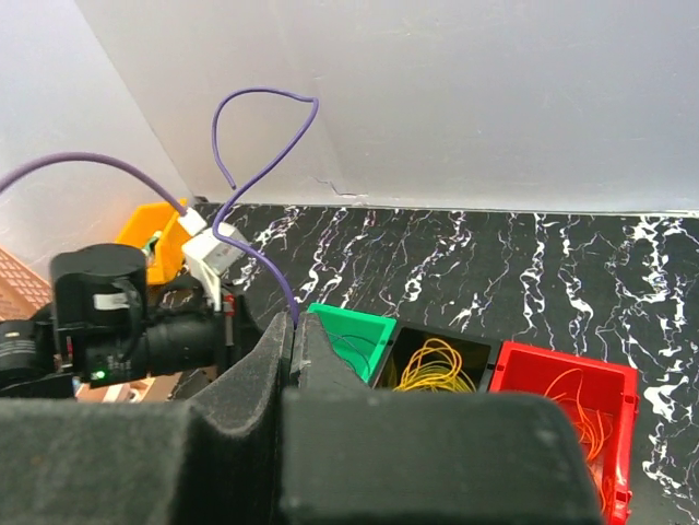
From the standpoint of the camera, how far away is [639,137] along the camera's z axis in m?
0.642

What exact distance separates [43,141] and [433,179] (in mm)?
668

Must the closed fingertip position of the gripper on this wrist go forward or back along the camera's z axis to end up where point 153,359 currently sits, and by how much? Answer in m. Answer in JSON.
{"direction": "forward", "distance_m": 0.245}

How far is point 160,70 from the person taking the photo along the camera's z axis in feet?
2.799

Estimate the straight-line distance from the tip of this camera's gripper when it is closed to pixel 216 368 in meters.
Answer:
0.309

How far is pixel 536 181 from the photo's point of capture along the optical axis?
2.425 feet

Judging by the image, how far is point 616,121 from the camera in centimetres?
63.9

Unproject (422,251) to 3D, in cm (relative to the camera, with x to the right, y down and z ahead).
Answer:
(11.2, -1.8, 74.9)

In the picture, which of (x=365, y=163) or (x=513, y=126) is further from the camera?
(x=365, y=163)

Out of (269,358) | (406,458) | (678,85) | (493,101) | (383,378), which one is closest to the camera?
(406,458)

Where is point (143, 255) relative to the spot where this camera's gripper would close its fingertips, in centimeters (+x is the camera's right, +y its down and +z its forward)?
(-15.0, -2.5, 22.5)

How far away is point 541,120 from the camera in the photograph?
67.4 centimetres

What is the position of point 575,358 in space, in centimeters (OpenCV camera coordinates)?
(21.8, 9.3, 47.1)

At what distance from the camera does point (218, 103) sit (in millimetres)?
863

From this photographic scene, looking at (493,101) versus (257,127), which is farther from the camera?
(257,127)

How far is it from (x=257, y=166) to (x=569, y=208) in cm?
56.9

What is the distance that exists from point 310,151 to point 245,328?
499 mm

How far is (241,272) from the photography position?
0.830m

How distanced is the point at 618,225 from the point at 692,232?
8.4 cm

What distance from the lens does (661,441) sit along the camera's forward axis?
47.3 cm

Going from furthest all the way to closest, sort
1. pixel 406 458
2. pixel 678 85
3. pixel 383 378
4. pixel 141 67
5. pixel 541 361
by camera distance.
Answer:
pixel 141 67 > pixel 678 85 > pixel 383 378 > pixel 541 361 > pixel 406 458

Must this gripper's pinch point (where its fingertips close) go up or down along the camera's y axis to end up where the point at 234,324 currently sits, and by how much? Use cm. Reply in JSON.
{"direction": "down", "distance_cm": 3.7}

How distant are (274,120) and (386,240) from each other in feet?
0.974

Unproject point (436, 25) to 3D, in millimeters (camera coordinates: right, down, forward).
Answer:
(114, -314, 637)

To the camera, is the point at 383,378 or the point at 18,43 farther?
the point at 18,43

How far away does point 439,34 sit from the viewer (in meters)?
0.644

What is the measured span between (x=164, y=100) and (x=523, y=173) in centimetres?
67.1
